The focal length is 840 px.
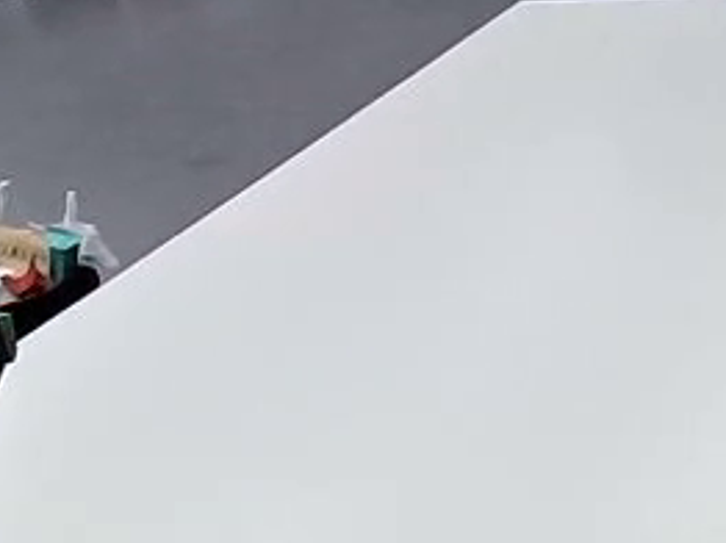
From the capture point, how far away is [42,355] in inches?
15.81

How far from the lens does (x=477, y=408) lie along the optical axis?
283 millimetres

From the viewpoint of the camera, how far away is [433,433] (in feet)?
0.914

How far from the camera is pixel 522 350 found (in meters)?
0.302

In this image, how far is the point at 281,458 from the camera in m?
0.291

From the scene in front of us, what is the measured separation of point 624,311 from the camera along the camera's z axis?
30.4 centimetres

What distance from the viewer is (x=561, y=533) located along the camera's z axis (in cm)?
22.9

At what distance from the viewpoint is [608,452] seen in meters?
0.248

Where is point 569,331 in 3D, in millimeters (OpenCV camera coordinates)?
(76, 22, 304)

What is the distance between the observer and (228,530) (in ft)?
0.882
